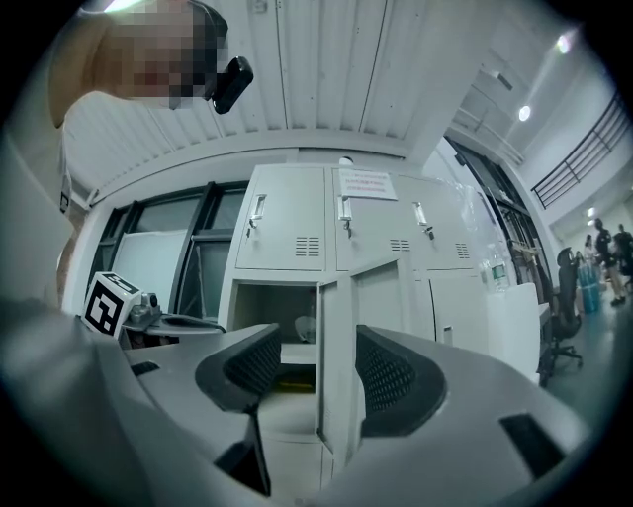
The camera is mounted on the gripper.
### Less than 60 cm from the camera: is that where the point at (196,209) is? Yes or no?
no

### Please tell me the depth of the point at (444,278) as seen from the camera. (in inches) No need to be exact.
Around 15 in.

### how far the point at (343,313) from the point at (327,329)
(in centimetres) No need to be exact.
Roughly 11 cm.

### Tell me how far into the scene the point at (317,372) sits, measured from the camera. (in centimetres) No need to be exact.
30 cm, roughly.

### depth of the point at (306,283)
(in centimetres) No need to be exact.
40 cm from the camera.

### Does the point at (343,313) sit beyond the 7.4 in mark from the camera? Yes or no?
yes

